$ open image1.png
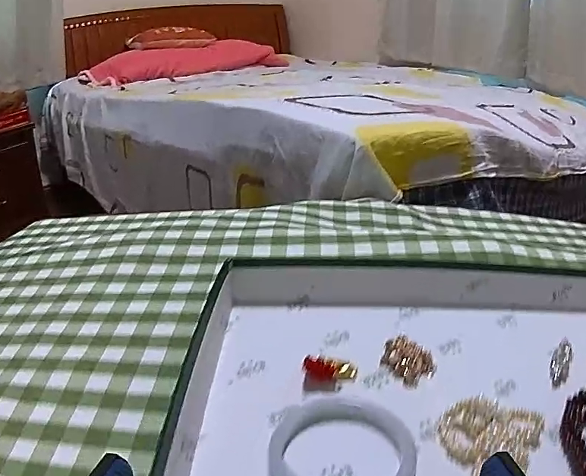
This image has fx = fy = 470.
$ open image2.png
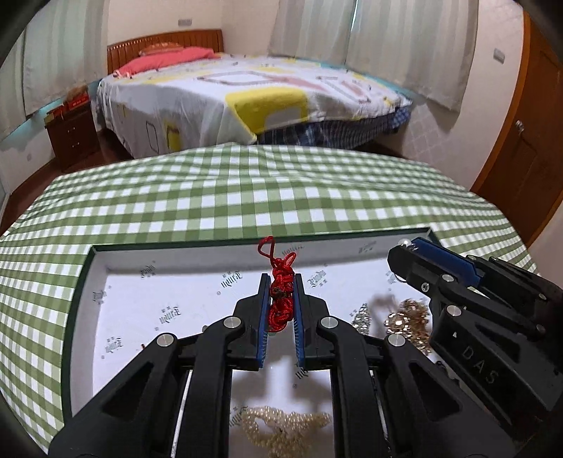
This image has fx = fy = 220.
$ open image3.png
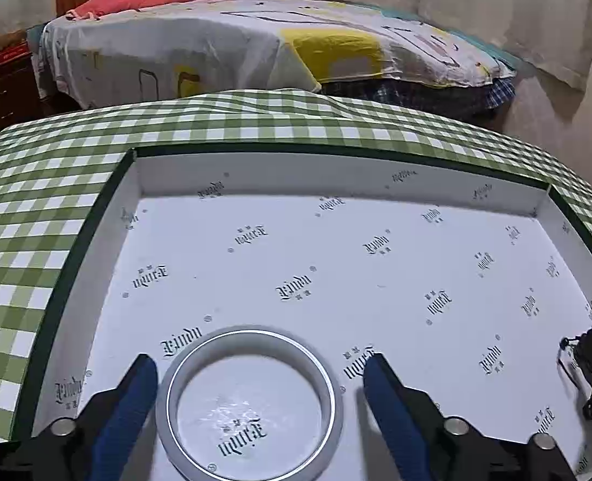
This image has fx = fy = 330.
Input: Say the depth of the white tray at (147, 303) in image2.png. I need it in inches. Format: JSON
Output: {"answer_in": 5.6}
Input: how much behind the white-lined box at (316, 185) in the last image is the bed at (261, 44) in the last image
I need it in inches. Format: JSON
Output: {"answer_in": 7.5}
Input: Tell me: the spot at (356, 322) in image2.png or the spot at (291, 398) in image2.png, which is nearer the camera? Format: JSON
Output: {"answer": "spot at (291, 398) in image2.png"}
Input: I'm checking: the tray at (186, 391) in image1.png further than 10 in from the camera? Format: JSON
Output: {"answer": false}
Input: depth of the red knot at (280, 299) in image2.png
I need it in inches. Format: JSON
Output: {"answer_in": 4.3}
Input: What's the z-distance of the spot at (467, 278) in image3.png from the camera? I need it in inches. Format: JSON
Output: {"answer_in": 7.0}
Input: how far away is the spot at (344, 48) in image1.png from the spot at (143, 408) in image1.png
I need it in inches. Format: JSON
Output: {"answer_in": 100.6}
